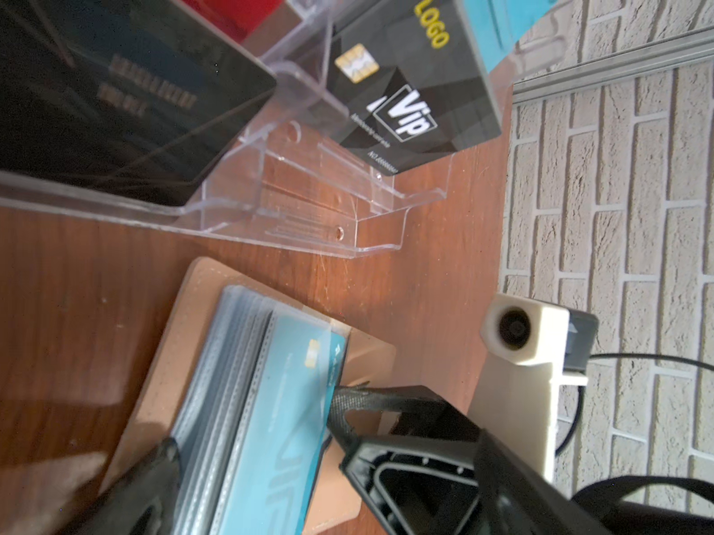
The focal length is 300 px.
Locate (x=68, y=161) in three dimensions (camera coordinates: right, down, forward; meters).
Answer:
(-0.061, -0.021, 0.058)

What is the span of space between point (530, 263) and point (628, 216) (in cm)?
16.9

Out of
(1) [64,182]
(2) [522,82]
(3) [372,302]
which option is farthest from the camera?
(2) [522,82]

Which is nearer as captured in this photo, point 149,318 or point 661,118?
point 149,318

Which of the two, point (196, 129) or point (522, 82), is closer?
point (196, 129)

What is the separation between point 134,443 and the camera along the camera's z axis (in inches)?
3.28

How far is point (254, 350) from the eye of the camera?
10.5cm

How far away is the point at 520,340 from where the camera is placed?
169 millimetres

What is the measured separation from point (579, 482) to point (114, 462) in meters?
0.788

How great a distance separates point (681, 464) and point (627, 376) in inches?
5.40

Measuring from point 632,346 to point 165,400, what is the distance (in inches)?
29.39

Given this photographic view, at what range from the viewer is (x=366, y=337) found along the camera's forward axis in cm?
20.0

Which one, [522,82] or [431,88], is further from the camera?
[522,82]

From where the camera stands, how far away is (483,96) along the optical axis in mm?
110

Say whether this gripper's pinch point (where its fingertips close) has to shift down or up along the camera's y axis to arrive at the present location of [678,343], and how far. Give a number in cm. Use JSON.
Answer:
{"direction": "down", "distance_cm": 6.5}

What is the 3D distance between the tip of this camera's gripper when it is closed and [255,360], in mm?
38

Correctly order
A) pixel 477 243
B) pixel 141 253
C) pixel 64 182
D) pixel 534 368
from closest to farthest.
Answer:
1. pixel 64 182
2. pixel 141 253
3. pixel 534 368
4. pixel 477 243

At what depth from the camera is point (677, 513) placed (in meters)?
0.168

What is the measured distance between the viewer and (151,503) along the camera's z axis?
0.232 ft

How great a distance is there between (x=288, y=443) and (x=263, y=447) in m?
0.015

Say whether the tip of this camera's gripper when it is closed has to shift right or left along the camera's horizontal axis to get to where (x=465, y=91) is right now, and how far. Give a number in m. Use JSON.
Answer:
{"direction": "right", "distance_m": 0.045}

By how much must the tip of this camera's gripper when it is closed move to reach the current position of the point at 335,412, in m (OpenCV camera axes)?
(-0.002, 0.015, 0.059)

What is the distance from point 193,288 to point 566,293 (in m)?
0.720

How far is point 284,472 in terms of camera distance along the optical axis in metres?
0.119

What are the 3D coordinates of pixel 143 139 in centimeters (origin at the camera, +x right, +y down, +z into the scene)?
(-4.7, -2.6, 6.2)

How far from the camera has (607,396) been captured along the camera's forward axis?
595mm

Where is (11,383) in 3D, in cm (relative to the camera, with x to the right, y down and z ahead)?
(-8.2, 2.5, 6.2)
